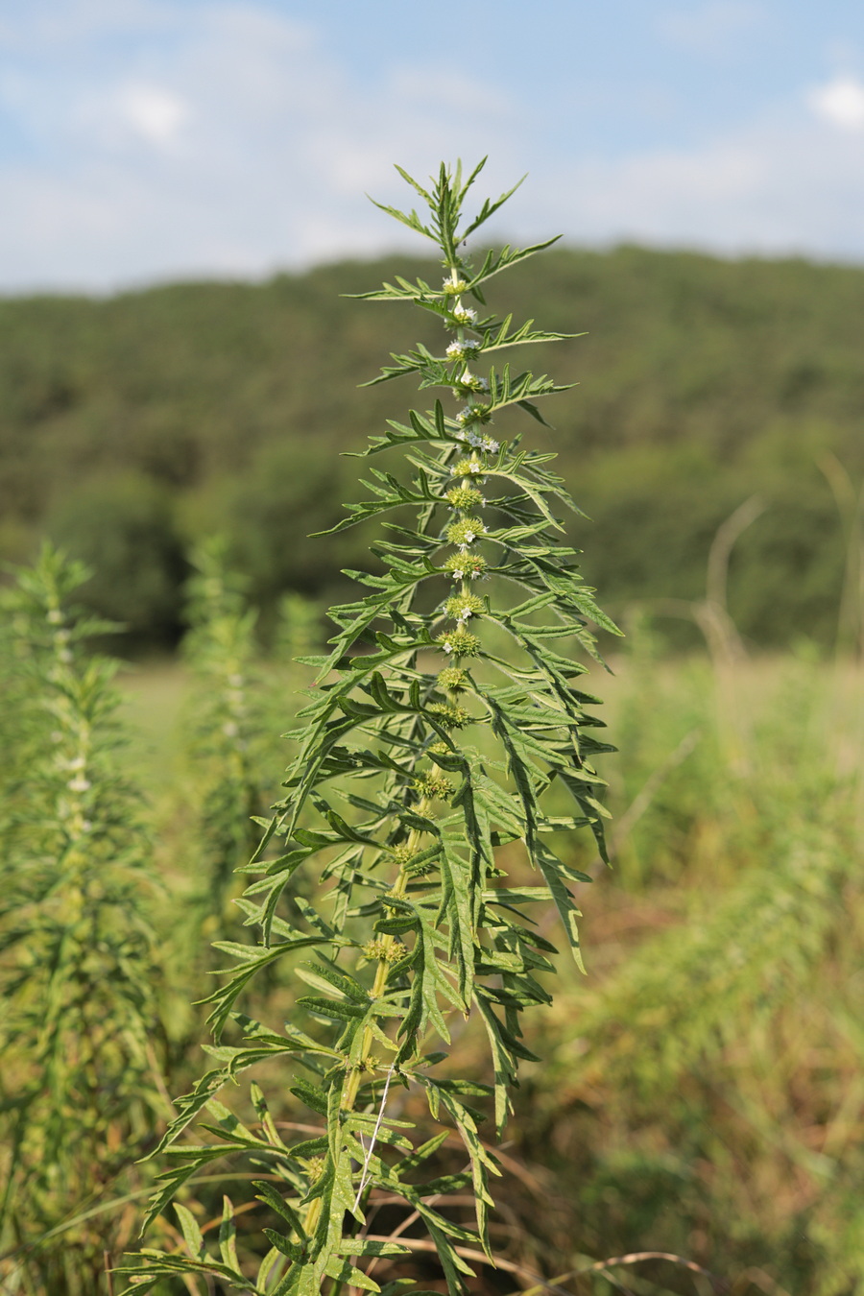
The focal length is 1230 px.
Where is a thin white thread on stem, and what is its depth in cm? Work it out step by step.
Pixel: (373, 1142)
Edges: (355, 1211), (392, 1067)
Apparent span = √((392 − 355)² + (1211 − 1067)²) = 149 px
Real span ≈ 7.5 cm
Distance = focal length × real span ÷ apparent span = 1230 × 7.5 ÷ 149 = 61.9 cm
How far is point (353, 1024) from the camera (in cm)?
63.8
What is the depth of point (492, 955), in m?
0.644
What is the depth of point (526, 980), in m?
0.644
